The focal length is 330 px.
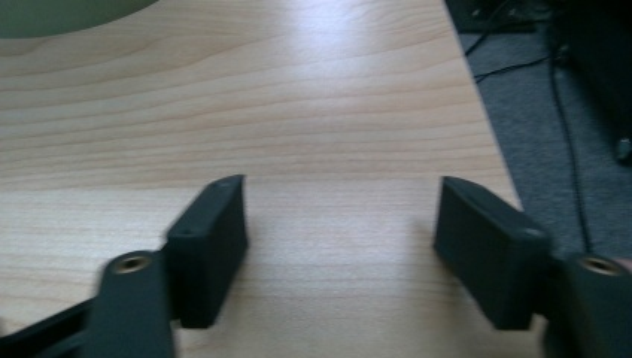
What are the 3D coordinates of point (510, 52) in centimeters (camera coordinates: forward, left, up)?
(123.8, -75.4, 48.5)

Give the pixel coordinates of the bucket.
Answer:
[66,17]

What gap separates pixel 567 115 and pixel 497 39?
1.336ft

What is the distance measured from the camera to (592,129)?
1061 mm

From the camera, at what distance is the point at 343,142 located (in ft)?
0.537

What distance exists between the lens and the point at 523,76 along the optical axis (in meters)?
1.186

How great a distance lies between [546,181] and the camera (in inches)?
38.96

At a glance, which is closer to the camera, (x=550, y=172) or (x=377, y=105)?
(x=377, y=105)

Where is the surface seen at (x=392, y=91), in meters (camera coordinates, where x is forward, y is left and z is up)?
(0.178, -0.043, 0.048)

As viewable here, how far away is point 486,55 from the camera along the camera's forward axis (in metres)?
1.236

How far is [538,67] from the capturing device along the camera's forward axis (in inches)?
47.45

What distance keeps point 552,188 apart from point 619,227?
0.626ft

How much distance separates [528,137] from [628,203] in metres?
0.320

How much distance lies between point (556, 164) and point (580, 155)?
0.087 metres

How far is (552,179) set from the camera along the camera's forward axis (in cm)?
99.5

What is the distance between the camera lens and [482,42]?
49.94 inches
